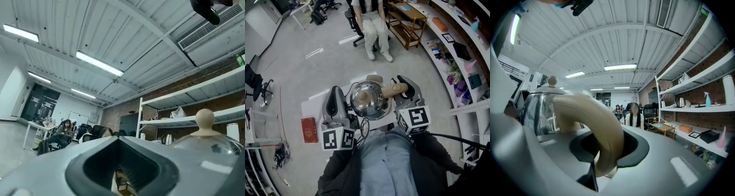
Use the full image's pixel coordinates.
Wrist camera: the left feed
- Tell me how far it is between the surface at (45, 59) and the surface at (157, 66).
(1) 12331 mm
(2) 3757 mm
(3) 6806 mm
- 2
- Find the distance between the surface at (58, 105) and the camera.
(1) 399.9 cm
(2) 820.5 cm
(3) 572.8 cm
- 1
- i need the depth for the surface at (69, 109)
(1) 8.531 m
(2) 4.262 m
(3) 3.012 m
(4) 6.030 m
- 2
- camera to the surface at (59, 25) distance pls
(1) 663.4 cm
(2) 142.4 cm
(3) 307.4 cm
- 2
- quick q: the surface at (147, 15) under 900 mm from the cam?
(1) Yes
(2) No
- 2
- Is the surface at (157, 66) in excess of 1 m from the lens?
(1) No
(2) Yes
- 2
